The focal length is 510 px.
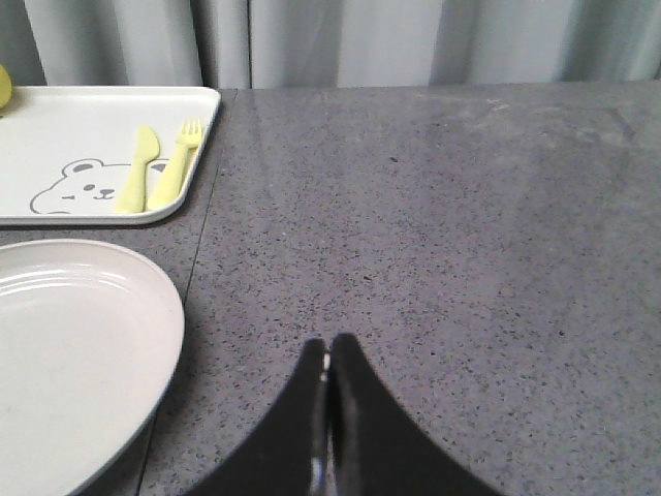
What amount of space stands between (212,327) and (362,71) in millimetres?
445

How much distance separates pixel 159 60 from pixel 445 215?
410 mm

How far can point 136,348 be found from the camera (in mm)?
303

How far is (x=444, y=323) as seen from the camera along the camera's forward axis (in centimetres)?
32.3

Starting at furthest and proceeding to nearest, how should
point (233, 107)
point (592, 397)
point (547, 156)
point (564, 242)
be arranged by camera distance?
point (233, 107) > point (547, 156) > point (564, 242) > point (592, 397)

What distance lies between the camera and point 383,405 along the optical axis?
83mm

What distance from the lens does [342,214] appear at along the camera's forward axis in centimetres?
42.0

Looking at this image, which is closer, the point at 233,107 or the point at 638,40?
the point at 233,107

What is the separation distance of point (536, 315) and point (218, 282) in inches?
8.36

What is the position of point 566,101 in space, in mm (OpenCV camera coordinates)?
(283, -159, 607)

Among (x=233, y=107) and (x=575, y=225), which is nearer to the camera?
(x=575, y=225)

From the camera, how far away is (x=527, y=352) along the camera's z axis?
0.305 metres

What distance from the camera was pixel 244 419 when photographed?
27.0 centimetres

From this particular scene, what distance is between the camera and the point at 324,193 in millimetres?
444

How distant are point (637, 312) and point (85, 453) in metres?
0.335

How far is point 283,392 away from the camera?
0.293 feet

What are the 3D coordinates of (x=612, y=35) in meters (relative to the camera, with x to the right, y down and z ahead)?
(0.366, -0.256, 0.657)

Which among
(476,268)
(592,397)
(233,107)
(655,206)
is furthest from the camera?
(233,107)

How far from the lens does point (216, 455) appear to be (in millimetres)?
254

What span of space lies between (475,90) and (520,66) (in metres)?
0.082

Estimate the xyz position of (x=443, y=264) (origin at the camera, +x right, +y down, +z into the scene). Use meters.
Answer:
(0.085, 0.020, 0.370)

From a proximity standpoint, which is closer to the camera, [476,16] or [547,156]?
[547,156]

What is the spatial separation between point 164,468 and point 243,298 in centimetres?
11.9
